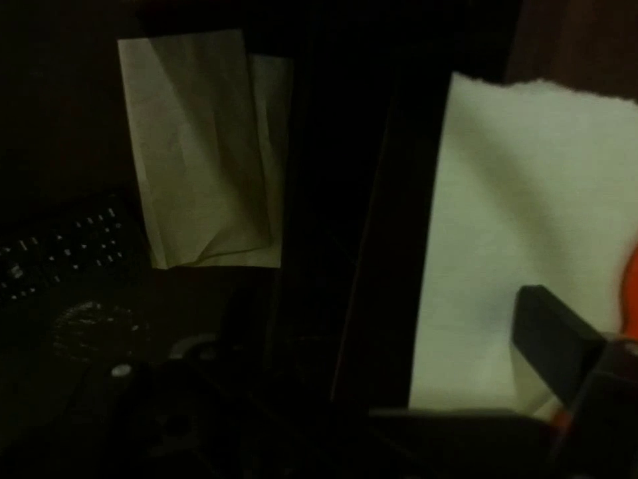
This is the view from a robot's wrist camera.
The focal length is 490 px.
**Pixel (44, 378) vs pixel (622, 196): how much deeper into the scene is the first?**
23.0 cm

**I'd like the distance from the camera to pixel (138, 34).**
33.0 cm

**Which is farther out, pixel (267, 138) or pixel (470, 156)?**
pixel (267, 138)

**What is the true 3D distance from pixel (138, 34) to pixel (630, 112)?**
29.9 cm

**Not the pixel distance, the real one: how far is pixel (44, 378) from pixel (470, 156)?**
38.9 cm

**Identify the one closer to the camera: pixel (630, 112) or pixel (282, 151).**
pixel (630, 112)

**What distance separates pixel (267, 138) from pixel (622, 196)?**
26.3 cm

